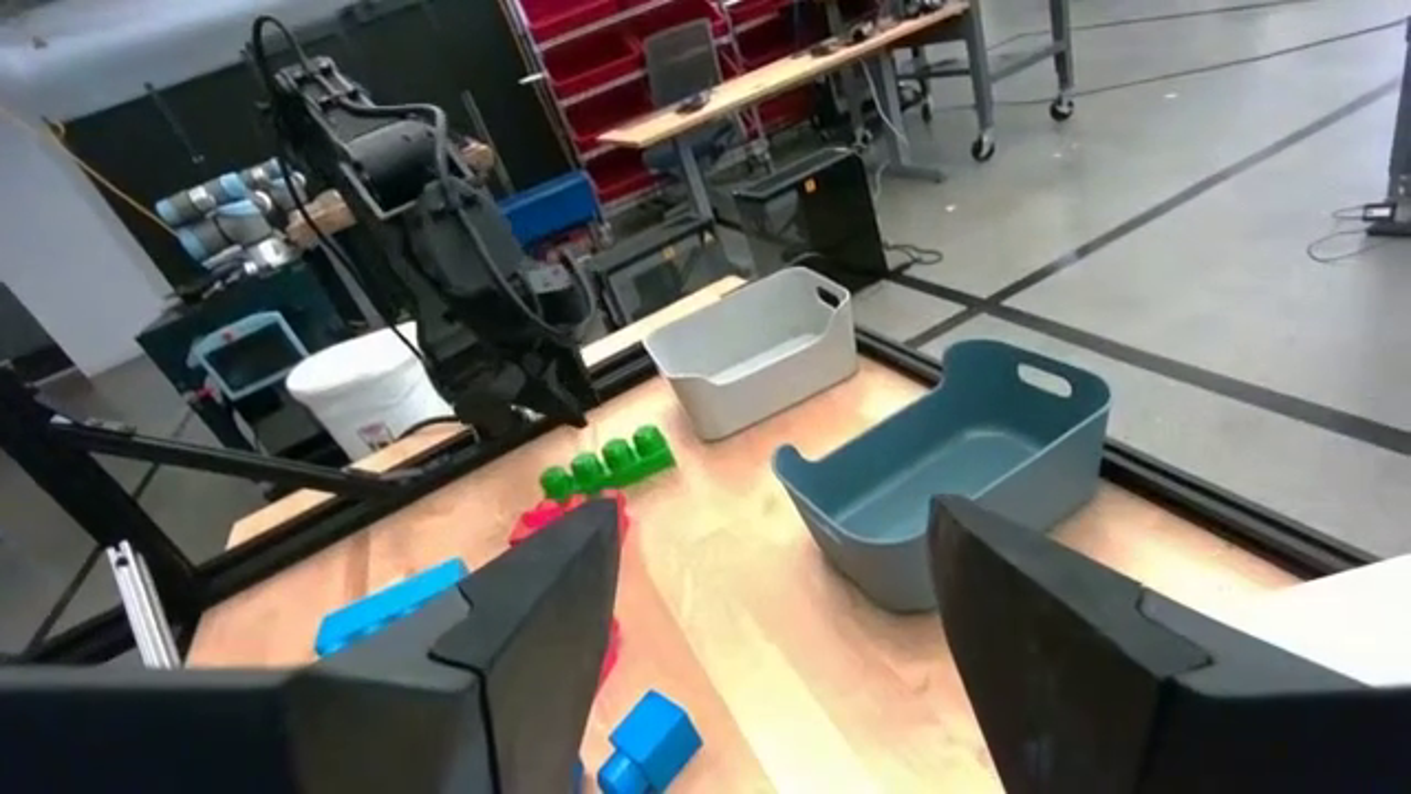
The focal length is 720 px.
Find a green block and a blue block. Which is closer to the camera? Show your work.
Green block: pixel (640, 459), depth ≈ 66.3 cm
Blue block: pixel (653, 739), depth ≈ 39.0 cm
Comparison: 39.0 < 66.3
Closer: blue block
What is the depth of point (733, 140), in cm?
464.7
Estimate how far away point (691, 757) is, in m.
0.406
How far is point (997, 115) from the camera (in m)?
4.432
